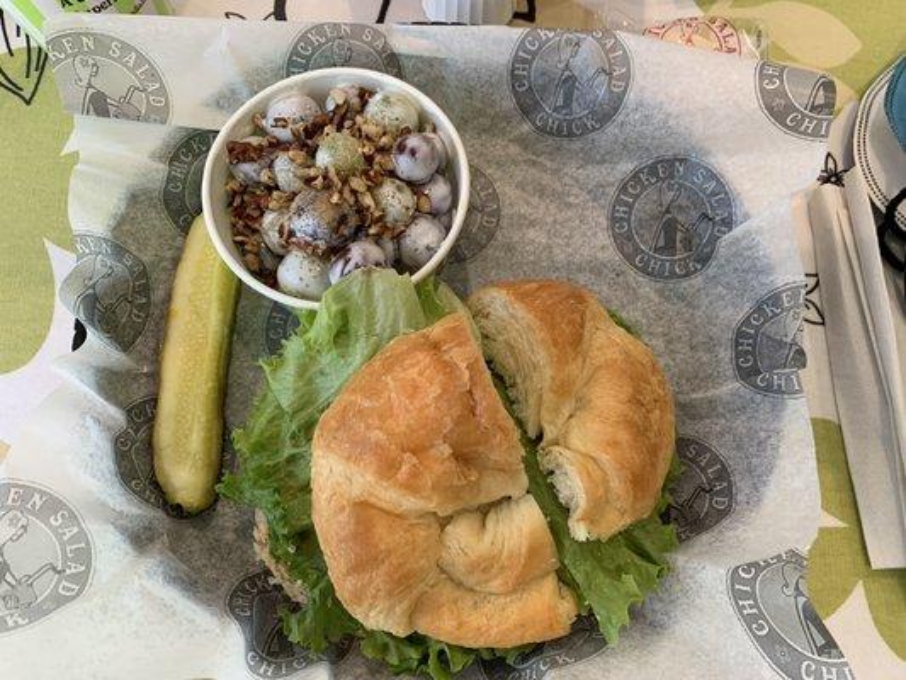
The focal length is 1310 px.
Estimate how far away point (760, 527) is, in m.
0.441
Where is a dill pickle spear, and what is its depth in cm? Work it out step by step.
Position in the image: (192, 374)
Opposite edges: (186, 510), (203, 218)
Span in pixels = √((203 - 186)² + (510 - 218)²) = 292 px
True span ≈ 10.7 cm
Depth = focal length × true span / span in pixels = 1310 × 10.7 / 292 = 48.0 cm
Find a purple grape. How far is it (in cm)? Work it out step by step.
Position in the image: (320, 220)
Opposite edges: (291, 204), (349, 237)
Span in pixels = √((349 - 291)² + (237 - 204)²) = 67 px
True span ≈ 2.3 cm
Depth = focal length × true span / span in pixels = 1310 × 2.3 / 67 = 45.0 cm
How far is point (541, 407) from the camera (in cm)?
43.5
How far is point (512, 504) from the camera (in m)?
0.423
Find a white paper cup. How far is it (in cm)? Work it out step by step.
Position in the image: (320, 92)
Opposite edges: (201, 198), (453, 126)
Span in pixels = √((453 - 201)² + (198 - 126)²) = 262 px
True span ≈ 9.6 cm
Depth = focal length × true span / span in pixels = 1310 × 9.6 / 262 = 48.0 cm
